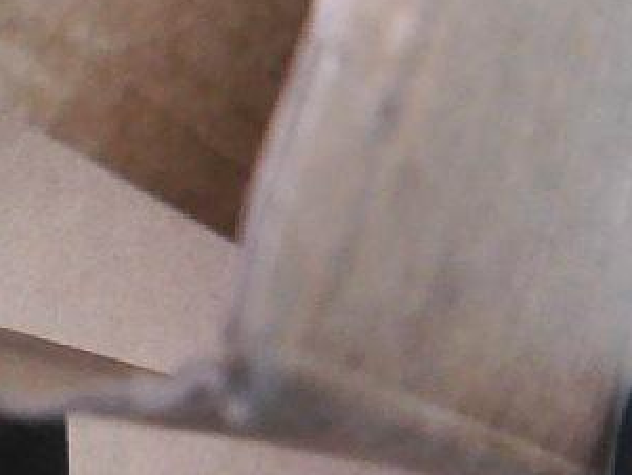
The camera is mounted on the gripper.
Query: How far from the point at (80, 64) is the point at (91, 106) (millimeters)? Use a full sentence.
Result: In the real scene, the point at (91, 106) and the point at (80, 64) are separated by 4mm, point to point.
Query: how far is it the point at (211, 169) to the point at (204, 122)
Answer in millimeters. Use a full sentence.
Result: The distance from the point at (211, 169) to the point at (204, 122) is 4mm.
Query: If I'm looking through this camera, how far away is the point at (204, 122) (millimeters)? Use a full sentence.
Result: Along the camera's viewing axis, the point at (204, 122) is 86mm out.
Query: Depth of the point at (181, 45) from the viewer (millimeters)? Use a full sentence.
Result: From the viewpoint of this photo, the point at (181, 45) is 81mm away.
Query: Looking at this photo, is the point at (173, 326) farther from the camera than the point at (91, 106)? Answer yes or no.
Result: Yes
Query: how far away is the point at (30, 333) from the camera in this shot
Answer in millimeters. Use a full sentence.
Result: From the viewpoint of this photo, the point at (30, 333) is 296mm away.
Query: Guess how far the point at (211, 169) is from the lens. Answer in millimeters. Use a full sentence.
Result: The distance from the camera to the point at (211, 169) comes out to 88mm.
